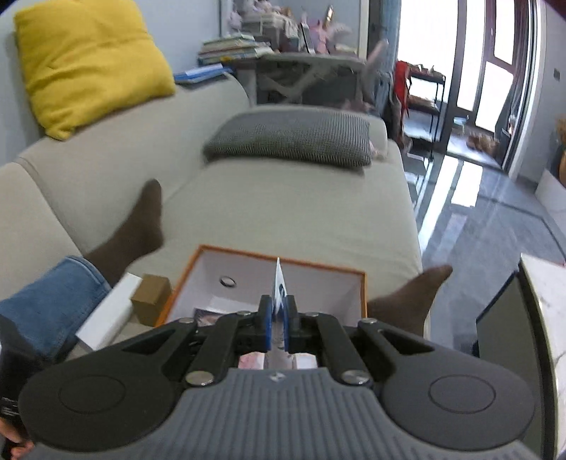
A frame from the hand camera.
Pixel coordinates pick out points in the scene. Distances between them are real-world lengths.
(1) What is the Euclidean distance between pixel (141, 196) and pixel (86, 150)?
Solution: 18.0 cm
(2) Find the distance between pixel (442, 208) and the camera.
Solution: 139.7 cm
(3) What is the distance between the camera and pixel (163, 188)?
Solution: 64.6 cm
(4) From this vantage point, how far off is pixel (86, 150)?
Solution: 45.3 cm
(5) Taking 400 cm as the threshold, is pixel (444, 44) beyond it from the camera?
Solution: no
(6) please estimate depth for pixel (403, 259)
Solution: 48.8 cm
